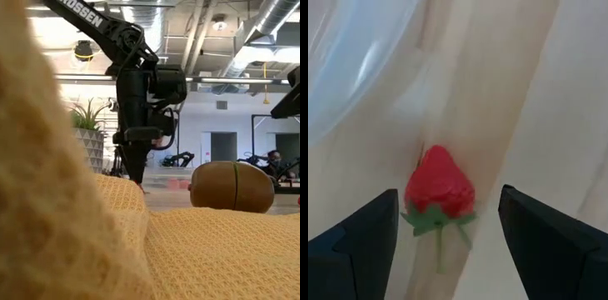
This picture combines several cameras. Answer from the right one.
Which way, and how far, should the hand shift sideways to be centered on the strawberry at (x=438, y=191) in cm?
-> left by 0.3 centimeters
